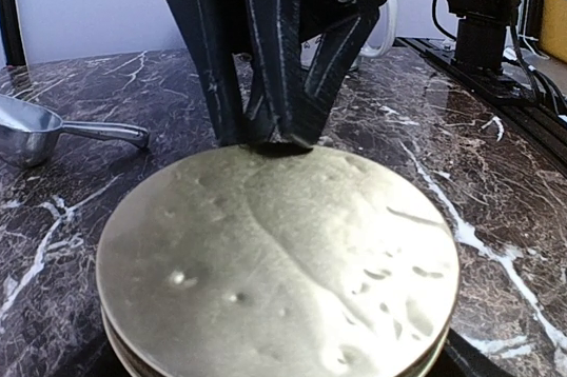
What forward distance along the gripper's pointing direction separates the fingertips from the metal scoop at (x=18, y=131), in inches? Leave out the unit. 4.8
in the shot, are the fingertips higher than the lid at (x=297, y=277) no
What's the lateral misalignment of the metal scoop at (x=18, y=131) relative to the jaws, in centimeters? left: 16.4
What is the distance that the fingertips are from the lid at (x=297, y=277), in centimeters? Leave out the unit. 3.8
